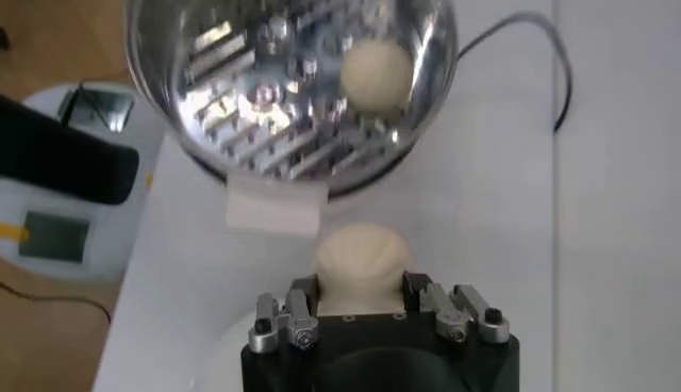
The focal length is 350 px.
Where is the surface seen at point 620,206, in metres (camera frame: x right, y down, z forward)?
(0.442, 0.005, 0.553)

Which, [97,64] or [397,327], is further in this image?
[97,64]

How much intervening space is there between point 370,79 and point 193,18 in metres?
0.213

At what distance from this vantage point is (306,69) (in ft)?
1.249

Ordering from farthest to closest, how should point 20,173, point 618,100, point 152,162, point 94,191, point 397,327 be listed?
point 152,162 → point 94,191 → point 20,173 → point 618,100 → point 397,327

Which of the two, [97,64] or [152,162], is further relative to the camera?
[97,64]

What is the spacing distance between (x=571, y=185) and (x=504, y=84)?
7.57 inches

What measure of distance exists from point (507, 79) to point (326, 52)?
13.39 inches

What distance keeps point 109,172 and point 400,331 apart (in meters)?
1.050

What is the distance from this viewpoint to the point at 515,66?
1.884 feet

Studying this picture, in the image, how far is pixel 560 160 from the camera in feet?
1.824

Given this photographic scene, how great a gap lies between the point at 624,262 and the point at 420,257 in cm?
31.9

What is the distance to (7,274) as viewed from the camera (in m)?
1.024

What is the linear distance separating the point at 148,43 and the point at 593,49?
2.279 feet

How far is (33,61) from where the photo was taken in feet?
4.283

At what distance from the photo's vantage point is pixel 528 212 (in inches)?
21.25

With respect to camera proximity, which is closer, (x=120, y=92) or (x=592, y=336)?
(x=592, y=336)

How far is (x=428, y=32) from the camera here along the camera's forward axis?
350 mm

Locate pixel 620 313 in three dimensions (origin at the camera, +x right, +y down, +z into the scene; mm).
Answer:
(413, 165, 516)

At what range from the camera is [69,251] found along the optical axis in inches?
36.44

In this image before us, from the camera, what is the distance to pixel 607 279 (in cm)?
52.5

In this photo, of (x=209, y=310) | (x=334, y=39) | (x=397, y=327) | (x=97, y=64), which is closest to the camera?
(x=397, y=327)

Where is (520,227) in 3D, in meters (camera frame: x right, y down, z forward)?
(0.272, 0.038, 0.535)
